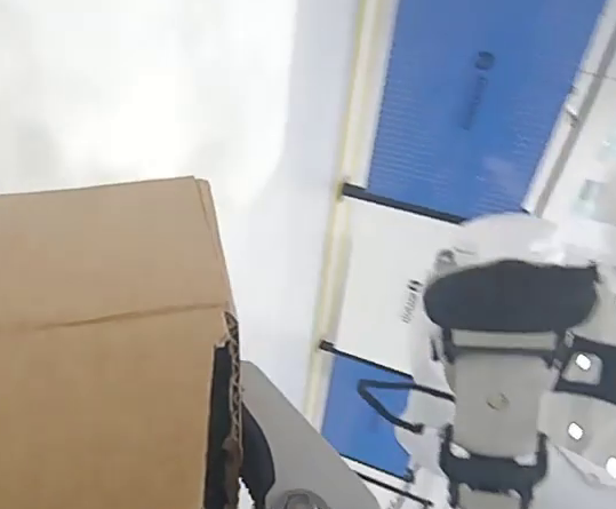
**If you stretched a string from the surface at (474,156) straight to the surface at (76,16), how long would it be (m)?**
3.11

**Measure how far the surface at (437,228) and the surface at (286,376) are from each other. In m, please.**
1.34

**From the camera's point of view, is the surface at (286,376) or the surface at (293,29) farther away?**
surface at (286,376)

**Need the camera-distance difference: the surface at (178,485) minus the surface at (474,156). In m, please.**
-3.16

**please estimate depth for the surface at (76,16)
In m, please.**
0.30

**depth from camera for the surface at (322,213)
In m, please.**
3.39

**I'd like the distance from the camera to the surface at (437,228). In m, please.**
3.54

